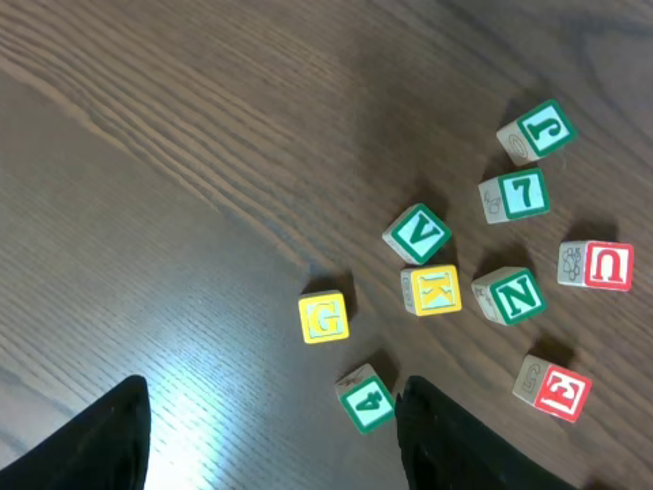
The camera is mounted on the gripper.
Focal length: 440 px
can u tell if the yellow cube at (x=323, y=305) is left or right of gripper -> I'm going with right.
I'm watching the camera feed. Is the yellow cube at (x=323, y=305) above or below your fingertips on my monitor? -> The yellow cube at (x=323, y=305) appears above the fingertips in the shot.
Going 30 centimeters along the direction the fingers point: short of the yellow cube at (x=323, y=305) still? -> No
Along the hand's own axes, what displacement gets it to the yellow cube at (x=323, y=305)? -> You'd move 3.6 centimeters to the right, 9.3 centimeters down and 17.6 centimeters forward.
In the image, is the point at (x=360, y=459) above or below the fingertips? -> In the image, the point at (x=360, y=459) is below the fingertips.
